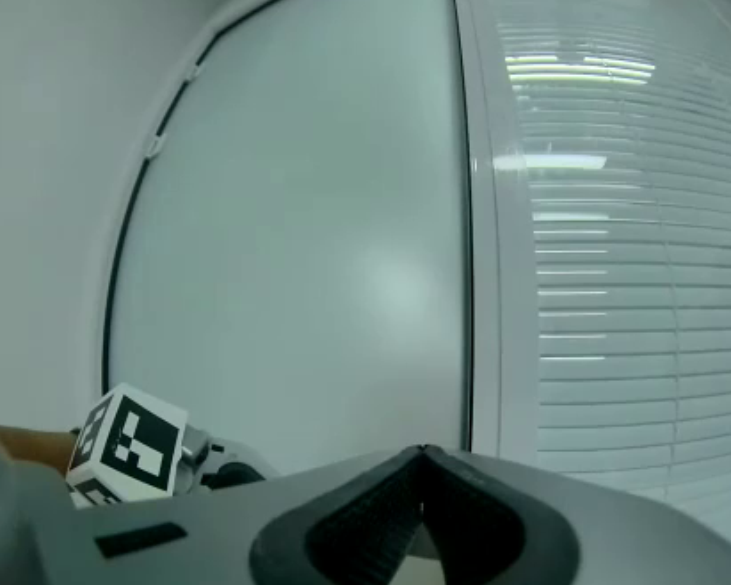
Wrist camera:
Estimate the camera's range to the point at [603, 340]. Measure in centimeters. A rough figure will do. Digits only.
18
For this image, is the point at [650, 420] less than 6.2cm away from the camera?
nope
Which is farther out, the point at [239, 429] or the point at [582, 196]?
point at [239, 429]
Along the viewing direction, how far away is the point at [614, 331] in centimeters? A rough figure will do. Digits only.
18
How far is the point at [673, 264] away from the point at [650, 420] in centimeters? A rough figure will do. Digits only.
16
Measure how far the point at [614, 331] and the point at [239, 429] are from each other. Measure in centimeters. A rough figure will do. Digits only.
47
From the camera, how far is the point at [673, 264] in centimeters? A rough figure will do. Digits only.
16
